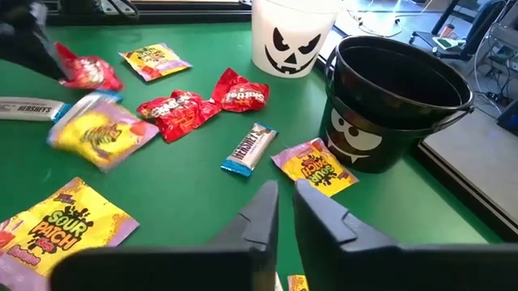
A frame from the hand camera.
which direction should the gripper slide sideways so it gets closer to the yellow packet at (x=308, y=162)?
Right
The location of the white bucket at (x=292, y=23): how do I move the yellow packet at (x=308, y=162) there, using the camera's left/right, up/down and forward/back?
0.011 meters to the left, 0.195 meters up and 0.069 meters forward
Please indicate whether the gripper jaws are to the right or left of the black bucket at (x=398, y=86) in the image.
Left
If the robot picked up the black bucket at (x=398, y=86), would it need to carry it left or right to reach the red packet at (x=239, y=96)?
Left
Would the fingertips stop short of being level with the black bucket at (x=398, y=86) if the gripper moved 0.12 meters the way it points?
Yes
Using the black bucket at (x=398, y=86) as the origin, is the yellow packet at (x=308, y=162) up or down along the image's vertical axis?
Down
